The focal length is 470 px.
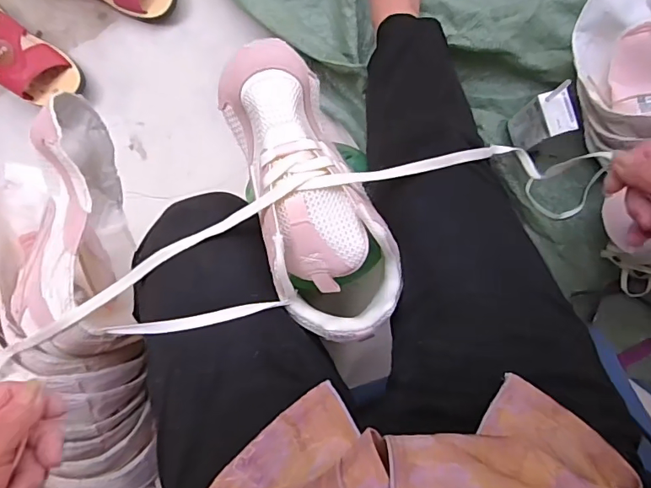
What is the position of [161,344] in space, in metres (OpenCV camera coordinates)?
(-0.121, 0.076, 0.374)

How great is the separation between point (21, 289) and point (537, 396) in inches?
16.27

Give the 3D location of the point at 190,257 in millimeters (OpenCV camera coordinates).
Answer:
(-99, 10, 370)

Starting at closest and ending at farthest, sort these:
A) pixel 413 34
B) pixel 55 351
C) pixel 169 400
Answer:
pixel 169 400 < pixel 55 351 < pixel 413 34

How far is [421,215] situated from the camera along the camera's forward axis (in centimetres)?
37.4

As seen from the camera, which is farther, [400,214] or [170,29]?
[170,29]

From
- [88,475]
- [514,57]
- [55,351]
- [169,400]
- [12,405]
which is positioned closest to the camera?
[12,405]

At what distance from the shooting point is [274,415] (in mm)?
343

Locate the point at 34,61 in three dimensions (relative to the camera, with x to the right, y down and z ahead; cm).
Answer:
(-39.3, -25.2, 69.4)

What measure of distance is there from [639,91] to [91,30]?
779 millimetres

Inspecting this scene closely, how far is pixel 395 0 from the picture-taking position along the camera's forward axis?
0.65m

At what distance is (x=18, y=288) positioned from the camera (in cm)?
42.1

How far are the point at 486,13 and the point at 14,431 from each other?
732mm

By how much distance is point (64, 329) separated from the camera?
0.39 meters

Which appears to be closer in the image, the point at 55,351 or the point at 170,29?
the point at 55,351

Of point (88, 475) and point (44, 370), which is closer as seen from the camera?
point (44, 370)

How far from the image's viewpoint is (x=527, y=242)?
0.38 meters

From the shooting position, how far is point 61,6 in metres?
0.74

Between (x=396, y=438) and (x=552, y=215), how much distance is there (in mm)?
562

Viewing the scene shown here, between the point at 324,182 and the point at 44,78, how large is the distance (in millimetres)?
560

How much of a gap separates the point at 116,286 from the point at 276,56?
216 millimetres

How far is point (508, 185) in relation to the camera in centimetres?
67.3

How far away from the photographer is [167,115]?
750 mm
